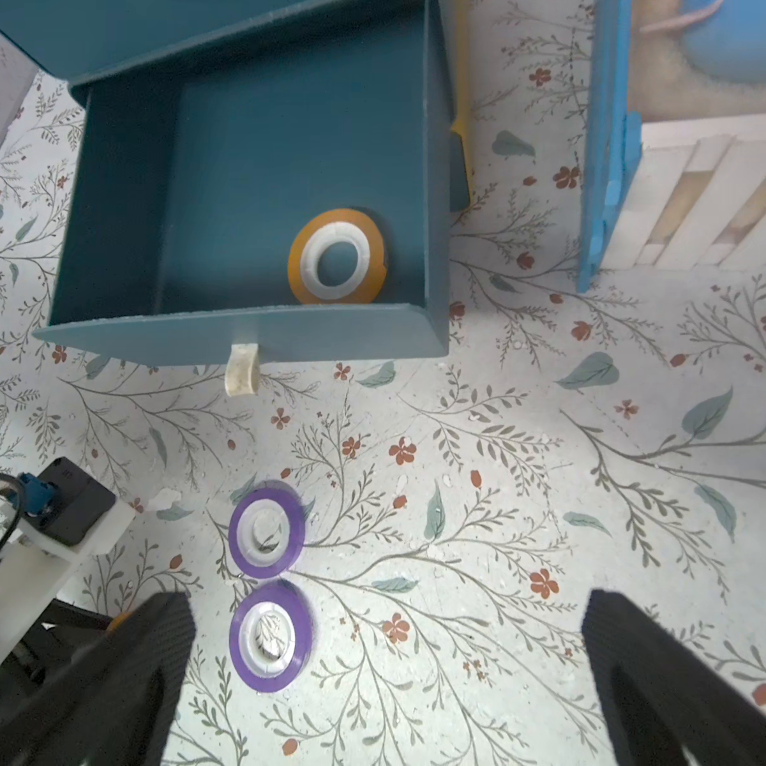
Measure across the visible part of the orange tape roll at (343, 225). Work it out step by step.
True size ≈ 5.3 cm
Edge pixels: (290, 256), (385, 256)
Size in pixels = 385 - 290 = 95 px
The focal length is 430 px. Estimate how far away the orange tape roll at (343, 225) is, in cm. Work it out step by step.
Distance = focal length × true size / size in pixels = 430 × 5.3 / 95 = 24.0 cm
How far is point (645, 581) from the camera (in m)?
0.225
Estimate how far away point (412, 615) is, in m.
0.254
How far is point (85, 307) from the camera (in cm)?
22.0
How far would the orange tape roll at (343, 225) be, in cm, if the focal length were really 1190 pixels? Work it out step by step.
Distance = focal length × true size / size in pixels = 1190 × 5.3 / 95 = 66.4 cm
